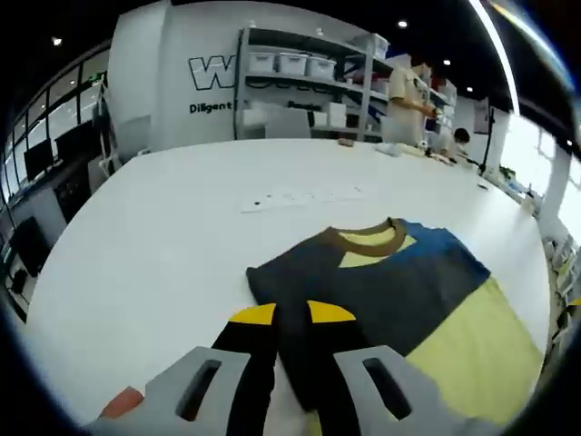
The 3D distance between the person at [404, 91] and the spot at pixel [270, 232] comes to 62.9 inches.
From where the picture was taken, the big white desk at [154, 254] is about 7.9 inches away.
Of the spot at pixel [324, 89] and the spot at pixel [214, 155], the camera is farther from the spot at pixel [324, 89].
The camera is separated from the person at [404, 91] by 43.1 inches.
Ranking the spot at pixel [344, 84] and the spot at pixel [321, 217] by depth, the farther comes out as the spot at pixel [344, 84].
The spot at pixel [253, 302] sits 6.7 inches from the camera.
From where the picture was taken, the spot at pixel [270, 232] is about 10.4 inches away.
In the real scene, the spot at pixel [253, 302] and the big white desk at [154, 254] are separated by 6.0 inches, point to point.
